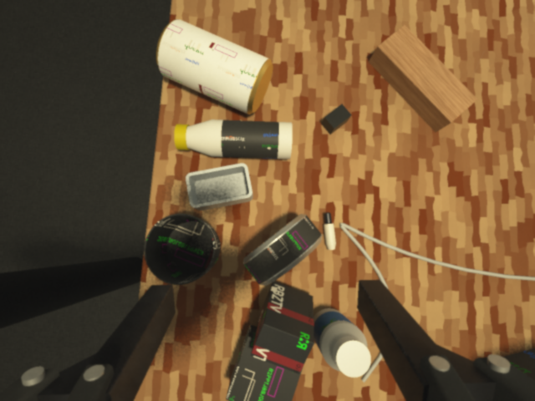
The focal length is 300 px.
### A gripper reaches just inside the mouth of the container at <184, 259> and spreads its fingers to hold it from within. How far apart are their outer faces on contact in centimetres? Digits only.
6.7

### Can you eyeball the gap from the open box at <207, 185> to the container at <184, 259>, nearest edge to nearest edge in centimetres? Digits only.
1.0

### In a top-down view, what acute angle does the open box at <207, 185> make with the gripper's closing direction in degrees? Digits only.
10

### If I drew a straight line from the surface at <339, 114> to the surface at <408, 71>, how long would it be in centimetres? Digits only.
9.6

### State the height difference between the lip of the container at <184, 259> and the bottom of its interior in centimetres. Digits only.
6.0

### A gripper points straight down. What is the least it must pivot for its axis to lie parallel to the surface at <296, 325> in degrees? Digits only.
25

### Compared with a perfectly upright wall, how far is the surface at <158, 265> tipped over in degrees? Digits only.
1

